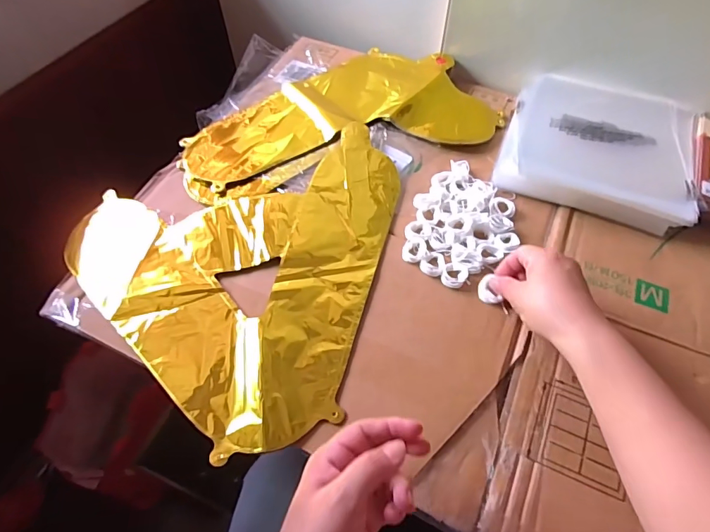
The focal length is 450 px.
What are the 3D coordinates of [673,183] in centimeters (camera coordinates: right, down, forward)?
(38.0, -9.9, 53.2)

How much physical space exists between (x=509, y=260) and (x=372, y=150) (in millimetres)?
230

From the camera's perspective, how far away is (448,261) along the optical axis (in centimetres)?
49.1

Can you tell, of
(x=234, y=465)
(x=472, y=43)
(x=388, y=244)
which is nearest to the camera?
(x=388, y=244)

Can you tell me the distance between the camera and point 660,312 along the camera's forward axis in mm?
465

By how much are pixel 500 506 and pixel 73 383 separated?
0.84m

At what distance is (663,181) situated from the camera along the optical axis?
538 millimetres

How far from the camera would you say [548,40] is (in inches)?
24.67

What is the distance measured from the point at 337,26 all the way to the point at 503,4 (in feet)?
0.96

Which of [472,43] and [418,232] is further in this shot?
[472,43]

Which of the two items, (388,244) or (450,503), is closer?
(450,503)

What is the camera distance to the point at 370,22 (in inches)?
29.23

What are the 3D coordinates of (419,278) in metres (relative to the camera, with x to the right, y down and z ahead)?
(0.070, 0.013, 0.484)

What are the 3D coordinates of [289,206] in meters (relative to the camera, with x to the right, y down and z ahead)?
(-0.078, -0.071, 0.534)

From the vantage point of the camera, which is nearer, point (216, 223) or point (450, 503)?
point (450, 503)

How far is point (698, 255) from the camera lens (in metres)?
0.51

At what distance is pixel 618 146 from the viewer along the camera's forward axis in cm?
57.1

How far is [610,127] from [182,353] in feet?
1.96

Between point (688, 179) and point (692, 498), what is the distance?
40.5 centimetres

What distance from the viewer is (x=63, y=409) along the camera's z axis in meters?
0.81

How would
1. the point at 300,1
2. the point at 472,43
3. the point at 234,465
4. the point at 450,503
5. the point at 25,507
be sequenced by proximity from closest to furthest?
the point at 450,503 → the point at 472,43 → the point at 300,1 → the point at 234,465 → the point at 25,507

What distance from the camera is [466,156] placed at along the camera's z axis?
0.59 m

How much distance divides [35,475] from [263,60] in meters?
1.11
